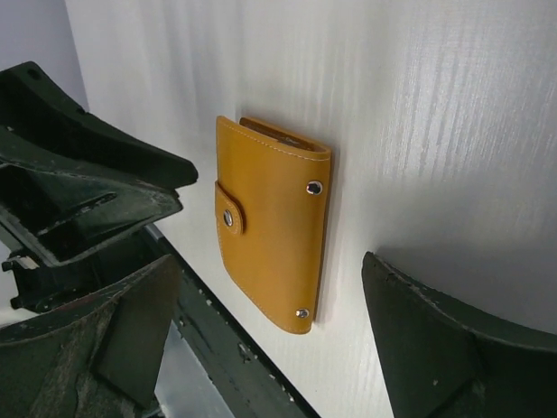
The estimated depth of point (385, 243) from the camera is 14 centimeters.
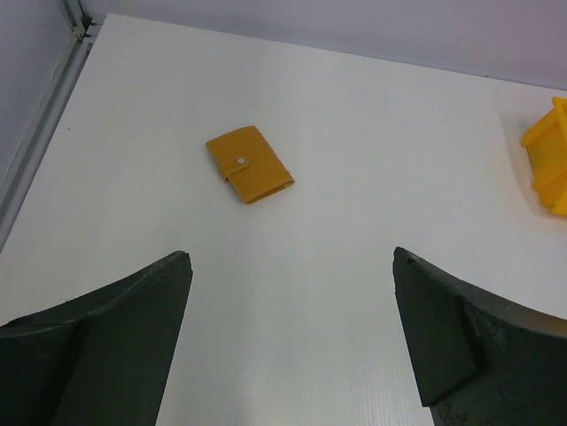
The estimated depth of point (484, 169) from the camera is 54 centimeters.
